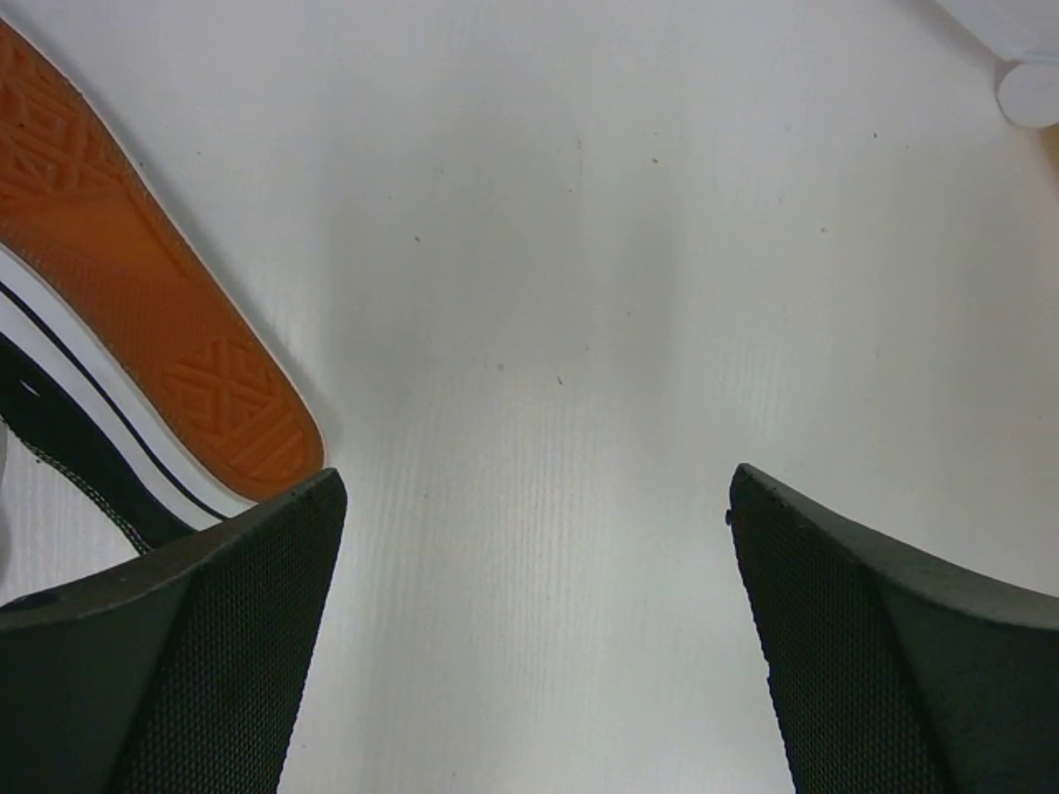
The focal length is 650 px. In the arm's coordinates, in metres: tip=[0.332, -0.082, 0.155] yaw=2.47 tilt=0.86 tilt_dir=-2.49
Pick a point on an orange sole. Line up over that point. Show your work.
Orange sole: pixel (83, 222)
Where the gripper would land: (447, 423)
Error right in the picture ≈ -0.124 m
Error up in the picture ≈ 0.074 m
Picture right, in the arm's axes = (cos(yaw), sin(yaw)) = (cos(2.47), sin(2.47)) = (-0.783, 0.622)
Picture up, in the arm's axes = (-sin(yaw), cos(yaw)) = (-0.622, -0.783)
Move = error right × picture right + error up × picture up = -0.124 × (-0.783, 0.622) + 0.074 × (-0.622, -0.783) = (0.051, -0.135) m
Goal = tip + move = (0.332, -0.082) + (0.051, -0.135) = (0.383, -0.217) m
Length of the move = √(0.051² + (-0.135)²) = 0.144 m
Lined up to begin with (within 0.02 m)? 0.144 ≥ 0.02, so no
